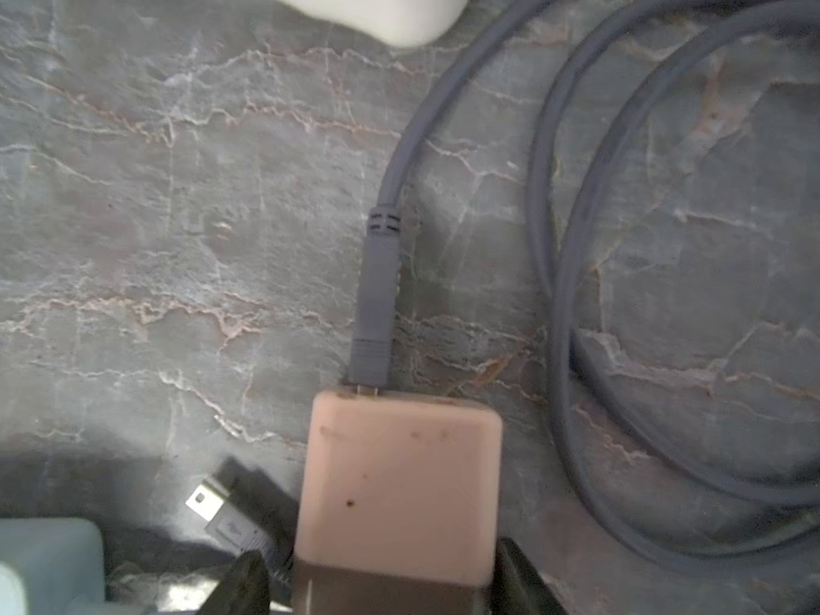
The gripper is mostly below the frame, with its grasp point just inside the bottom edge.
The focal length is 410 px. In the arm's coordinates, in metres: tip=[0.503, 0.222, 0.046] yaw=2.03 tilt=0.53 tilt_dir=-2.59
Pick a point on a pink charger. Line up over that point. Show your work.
Pink charger: at (399, 503)
Where the gripper would land: (374, 584)
Error right in the picture ≈ 0.006 m
Error up in the picture ≈ 0.018 m
Picture right, in the arm's axes = (cos(yaw), sin(yaw)) = (cos(2.03), sin(2.03)) = (-0.443, 0.896)
Picture up, in the arm's axes = (-sin(yaw), cos(yaw)) = (-0.896, -0.443)
Move = error right · picture right + error up · picture up = 0.006 · (-0.443, 0.896) + 0.018 · (-0.896, -0.443) = (-0.019, -0.003) m
Goal = tip + move = (0.503, 0.222) + (-0.019, -0.003) = (0.484, 0.219) m
Length of the move = √((-0.019)² + (-0.003)²) = 0.019 m
Lined up to begin with (within 0.02 m)? 0.019 < 0.02, so yes
